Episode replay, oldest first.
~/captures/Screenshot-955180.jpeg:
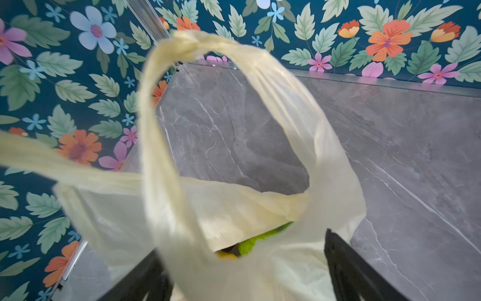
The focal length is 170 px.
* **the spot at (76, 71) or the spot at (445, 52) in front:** the spot at (445, 52)
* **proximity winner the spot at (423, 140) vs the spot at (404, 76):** the spot at (423, 140)
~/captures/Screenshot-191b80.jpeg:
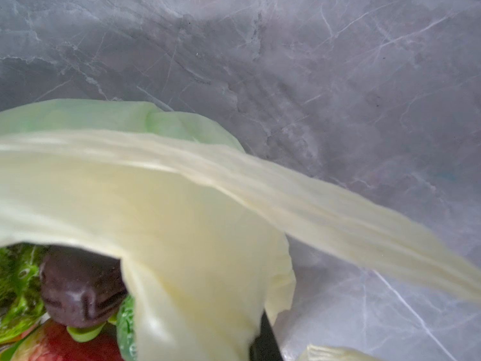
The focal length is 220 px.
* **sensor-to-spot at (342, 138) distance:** 16.1 centimetres
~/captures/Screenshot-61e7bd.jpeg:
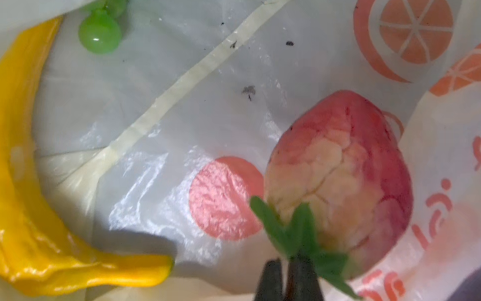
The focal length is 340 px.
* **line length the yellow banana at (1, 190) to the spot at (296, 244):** 13.1 centimetres
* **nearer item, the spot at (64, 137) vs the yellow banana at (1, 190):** the yellow banana at (1, 190)
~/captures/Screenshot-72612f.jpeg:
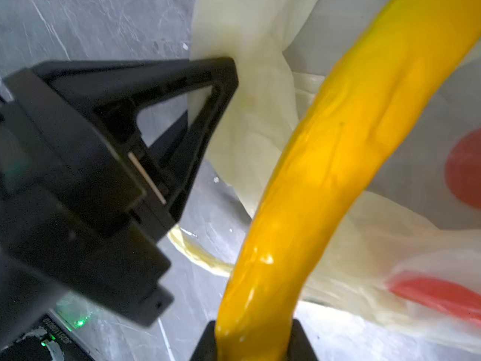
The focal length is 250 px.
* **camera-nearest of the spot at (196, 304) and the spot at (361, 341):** the spot at (361, 341)
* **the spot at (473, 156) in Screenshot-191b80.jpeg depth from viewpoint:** 15.1 centimetres
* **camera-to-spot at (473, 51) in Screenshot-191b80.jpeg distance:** 15.4 centimetres
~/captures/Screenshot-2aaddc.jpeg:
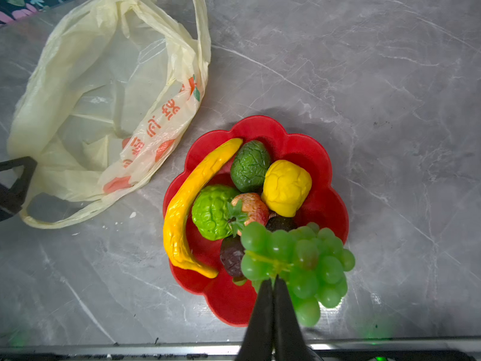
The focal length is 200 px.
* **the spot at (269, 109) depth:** 33.5 centimetres
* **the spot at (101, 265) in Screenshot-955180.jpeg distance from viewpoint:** 37.2 centimetres
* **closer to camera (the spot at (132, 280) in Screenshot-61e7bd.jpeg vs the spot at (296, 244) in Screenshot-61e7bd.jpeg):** the spot at (296, 244) in Screenshot-61e7bd.jpeg
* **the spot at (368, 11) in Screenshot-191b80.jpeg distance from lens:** 16.4 centimetres
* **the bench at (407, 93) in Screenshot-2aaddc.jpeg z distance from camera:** 26.3 centimetres
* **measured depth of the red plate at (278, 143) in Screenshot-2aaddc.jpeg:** 28.7 centimetres
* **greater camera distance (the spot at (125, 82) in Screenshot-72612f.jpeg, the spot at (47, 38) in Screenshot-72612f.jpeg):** the spot at (47, 38) in Screenshot-72612f.jpeg
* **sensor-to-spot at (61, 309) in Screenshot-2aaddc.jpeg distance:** 41.8 centimetres
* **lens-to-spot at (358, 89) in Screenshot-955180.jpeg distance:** 40.0 centimetres
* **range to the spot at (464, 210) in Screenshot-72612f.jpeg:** 13.8 centimetres
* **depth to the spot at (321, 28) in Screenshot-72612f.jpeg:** 16.5 centimetres
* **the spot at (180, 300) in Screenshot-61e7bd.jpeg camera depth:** 18.5 centimetres
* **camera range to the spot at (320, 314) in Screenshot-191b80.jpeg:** 15.6 centimetres
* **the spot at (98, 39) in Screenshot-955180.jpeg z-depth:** 40.7 centimetres
